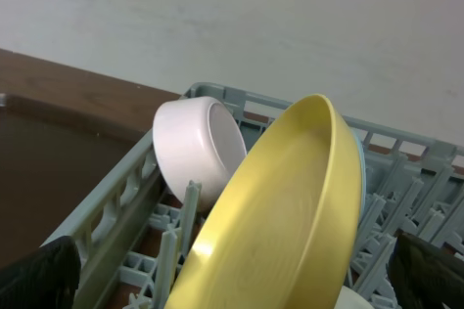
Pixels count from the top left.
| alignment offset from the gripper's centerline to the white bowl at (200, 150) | 3 cm left and 5 cm down |
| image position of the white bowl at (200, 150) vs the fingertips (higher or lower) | higher |
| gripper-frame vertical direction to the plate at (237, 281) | down |
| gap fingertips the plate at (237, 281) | 13 cm |
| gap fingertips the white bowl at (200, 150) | 19 cm |
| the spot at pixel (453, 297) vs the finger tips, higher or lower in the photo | lower |
